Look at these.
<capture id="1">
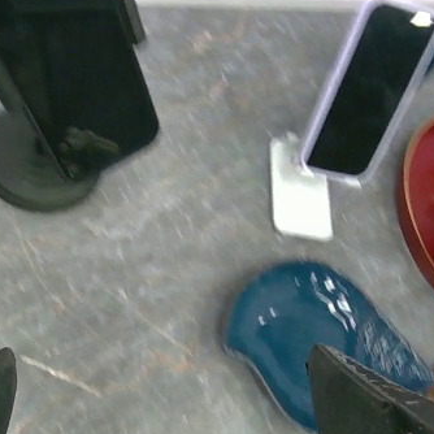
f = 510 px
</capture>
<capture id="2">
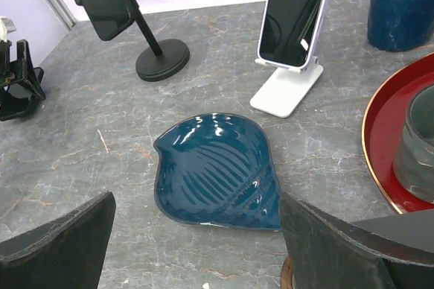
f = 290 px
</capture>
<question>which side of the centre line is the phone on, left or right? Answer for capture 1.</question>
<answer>left</answer>
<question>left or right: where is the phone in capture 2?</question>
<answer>right</answer>
